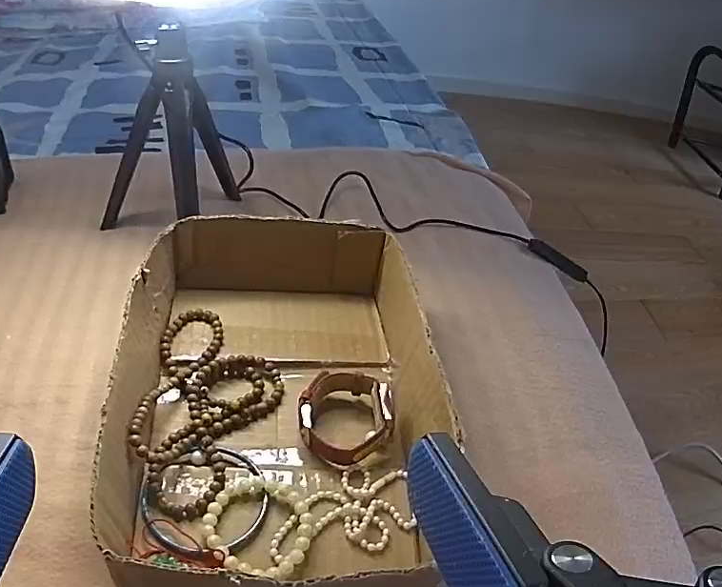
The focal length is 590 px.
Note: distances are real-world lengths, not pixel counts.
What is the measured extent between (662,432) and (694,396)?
0.424 feet

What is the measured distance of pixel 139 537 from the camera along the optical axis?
10.87 inches

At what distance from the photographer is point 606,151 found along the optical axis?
5.268 feet

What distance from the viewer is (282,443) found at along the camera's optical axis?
343 mm

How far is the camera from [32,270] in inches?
17.14

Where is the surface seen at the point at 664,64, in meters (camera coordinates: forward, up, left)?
(1.785, 0.780, -1.130)

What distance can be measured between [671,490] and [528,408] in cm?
52.6

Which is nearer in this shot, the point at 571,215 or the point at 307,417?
the point at 307,417

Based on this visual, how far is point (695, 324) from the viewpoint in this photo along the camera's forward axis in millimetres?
1041

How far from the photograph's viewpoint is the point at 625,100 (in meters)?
1.862

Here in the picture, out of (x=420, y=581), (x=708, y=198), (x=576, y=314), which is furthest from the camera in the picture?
(x=708, y=198)

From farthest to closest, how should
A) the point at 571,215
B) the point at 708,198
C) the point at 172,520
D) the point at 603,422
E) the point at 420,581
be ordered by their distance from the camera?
the point at 708,198, the point at 571,215, the point at 603,422, the point at 172,520, the point at 420,581

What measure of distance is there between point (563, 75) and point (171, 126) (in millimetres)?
1712

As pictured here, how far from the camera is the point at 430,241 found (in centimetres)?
53.6

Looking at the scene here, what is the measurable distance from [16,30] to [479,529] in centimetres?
124.8

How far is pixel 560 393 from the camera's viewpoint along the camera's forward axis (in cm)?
41.8

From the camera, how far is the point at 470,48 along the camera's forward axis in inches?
66.96

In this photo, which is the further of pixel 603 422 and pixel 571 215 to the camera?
pixel 571 215

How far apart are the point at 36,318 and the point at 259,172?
0.932 feet

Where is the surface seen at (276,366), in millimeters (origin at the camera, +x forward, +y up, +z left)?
(387, -49, 56)

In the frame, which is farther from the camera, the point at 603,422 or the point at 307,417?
the point at 603,422

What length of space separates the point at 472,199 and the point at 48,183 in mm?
449

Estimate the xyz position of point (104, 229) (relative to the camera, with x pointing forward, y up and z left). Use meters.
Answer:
(0.493, 0.059, 0.231)
